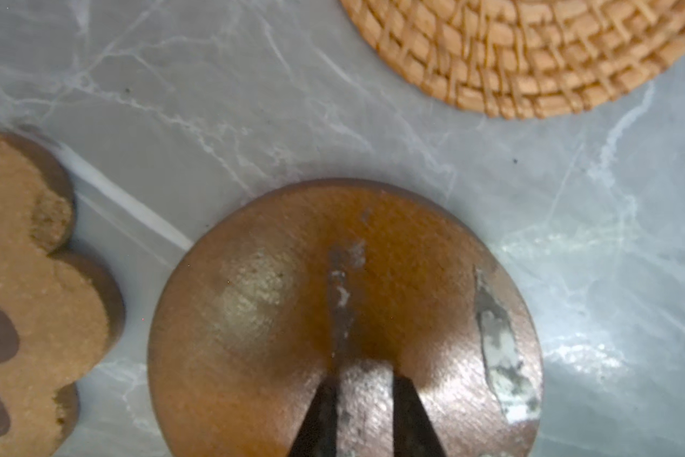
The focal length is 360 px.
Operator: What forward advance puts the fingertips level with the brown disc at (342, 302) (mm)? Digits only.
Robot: 12
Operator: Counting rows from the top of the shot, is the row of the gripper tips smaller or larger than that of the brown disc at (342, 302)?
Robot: larger
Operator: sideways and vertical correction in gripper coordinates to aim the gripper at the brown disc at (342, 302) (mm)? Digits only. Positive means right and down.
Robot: -5, -21
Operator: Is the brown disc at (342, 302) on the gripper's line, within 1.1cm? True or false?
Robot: false
